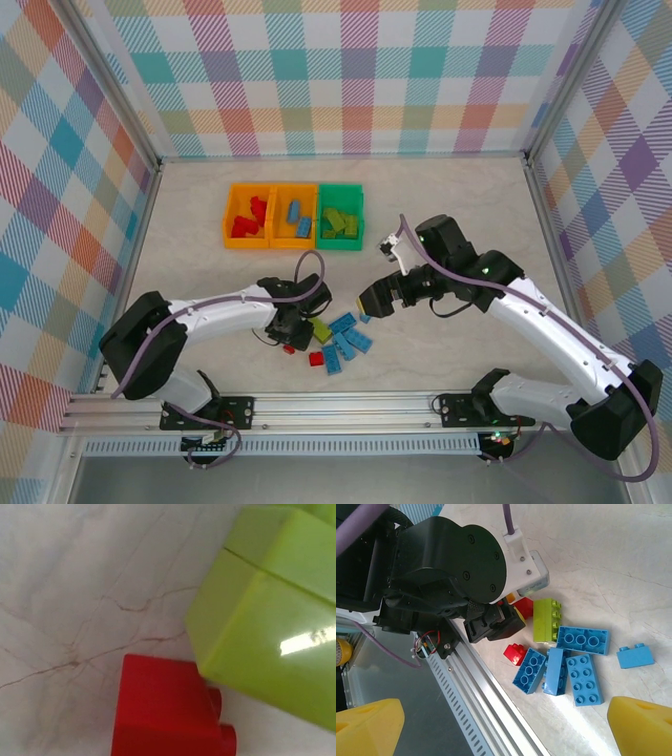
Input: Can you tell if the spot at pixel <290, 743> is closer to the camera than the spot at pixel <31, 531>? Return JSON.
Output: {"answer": false}
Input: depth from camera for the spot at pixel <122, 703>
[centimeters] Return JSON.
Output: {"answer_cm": 7.1}
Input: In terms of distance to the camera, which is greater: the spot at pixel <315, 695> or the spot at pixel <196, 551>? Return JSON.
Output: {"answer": "spot at pixel <196, 551>"}
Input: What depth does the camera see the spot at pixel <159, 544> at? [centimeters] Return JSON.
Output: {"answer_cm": 8.6}
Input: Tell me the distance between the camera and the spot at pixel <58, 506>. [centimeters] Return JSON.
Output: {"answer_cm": 8.3}
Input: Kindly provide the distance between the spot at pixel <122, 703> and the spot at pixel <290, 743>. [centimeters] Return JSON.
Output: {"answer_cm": 5.7}
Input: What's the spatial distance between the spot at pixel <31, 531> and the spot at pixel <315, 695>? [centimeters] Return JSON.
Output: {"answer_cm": 6.7}
